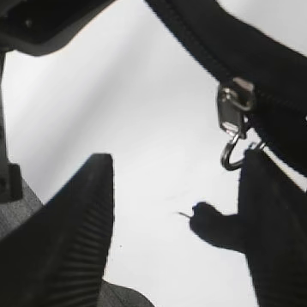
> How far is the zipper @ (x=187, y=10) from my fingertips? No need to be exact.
Estimated at 0.05 meters.
